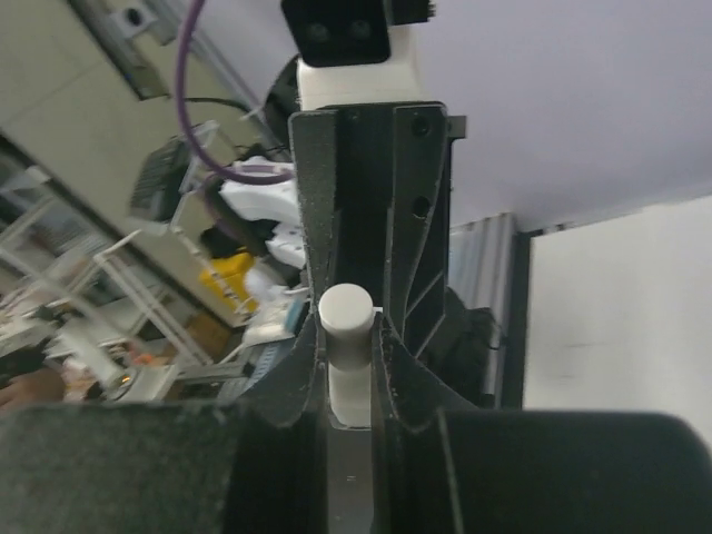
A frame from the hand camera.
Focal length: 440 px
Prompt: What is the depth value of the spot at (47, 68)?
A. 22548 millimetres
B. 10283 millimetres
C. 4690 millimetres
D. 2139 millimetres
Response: D

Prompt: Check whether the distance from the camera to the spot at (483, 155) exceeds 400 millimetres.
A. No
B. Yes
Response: B

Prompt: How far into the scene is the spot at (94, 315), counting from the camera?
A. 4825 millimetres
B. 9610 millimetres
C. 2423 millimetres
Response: C

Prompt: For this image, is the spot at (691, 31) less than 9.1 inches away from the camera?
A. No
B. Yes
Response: A

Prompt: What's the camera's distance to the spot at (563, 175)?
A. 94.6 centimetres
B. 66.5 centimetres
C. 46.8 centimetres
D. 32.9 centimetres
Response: B

